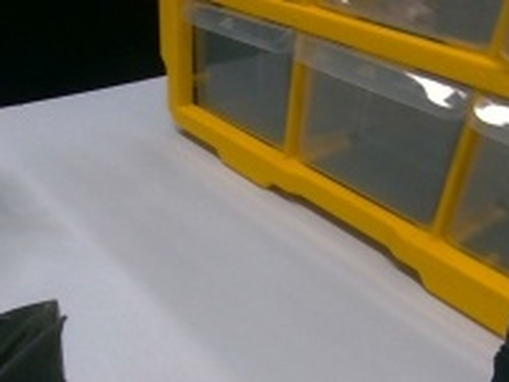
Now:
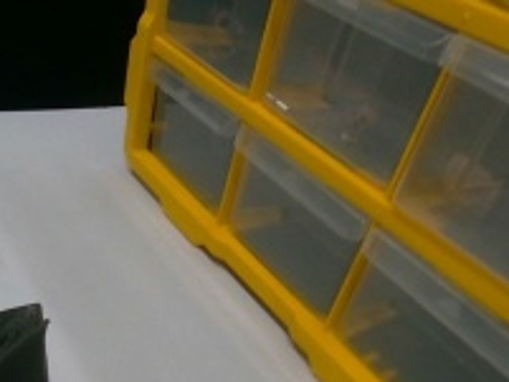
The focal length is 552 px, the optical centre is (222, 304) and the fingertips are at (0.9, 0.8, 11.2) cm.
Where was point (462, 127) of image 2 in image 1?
out of view
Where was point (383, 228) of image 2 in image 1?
[492, 94]
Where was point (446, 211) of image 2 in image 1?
out of view
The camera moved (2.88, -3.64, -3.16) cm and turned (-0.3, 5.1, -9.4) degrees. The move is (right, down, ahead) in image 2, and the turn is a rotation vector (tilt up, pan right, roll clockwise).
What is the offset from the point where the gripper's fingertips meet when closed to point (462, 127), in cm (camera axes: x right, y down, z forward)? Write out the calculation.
In image 1: out of view, so can't triangulate
Depth ≈ 24.1 cm
Right of the camera = (x - centre x) * depth / focal length = (462 - 222) * 24.1 / 552 = 10.5 cm
Down from the camera = (y - centre y) * depth / focal length = (127 - 304) * 24.1 / 552 = -7.7 cm
Offset = (right, down, depth) - fingertips = (10.5, -7.7, 24.1) - (0.9, 0.8, 11.2) = (9.6, -8.5, 12.9) cm
Between the fingers? no
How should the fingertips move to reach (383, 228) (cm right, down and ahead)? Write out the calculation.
In image 1: (492, 94)
Lens distortion: small
Without the rotation = (492, 94) rotated by (0.3, -5.1, 9.4) degrees = (463, 140)
Shift in y = 140 - 228 = -88 px
Pixels from centre = 140 - 304 = -164 px
Depth = (focal length * move down - pixels from centre * move ahead) / shift = (552 * (-3.64) - (-164) * (-3.16)) / (-88) = (-2009.28 - 518.24) / (-88) = -2527.52 / (-88) = 28.7 cm
Right of the camera = (x - centre x) * depth / focal length = (383 - 222) * 28.7 / 552 = 8.4 cm
Down from the camera = (y - centre y) * depth / focal length = (228 - 304) * 28.7 / 552 = -4.0 cm
Offset = (right, down, depth) - fingertips = (8.4, -4.0, 28.7) - (0.9, 0.8, 11.2) = (7.5, -4.8, 17.5) cm
Between the fingers? no
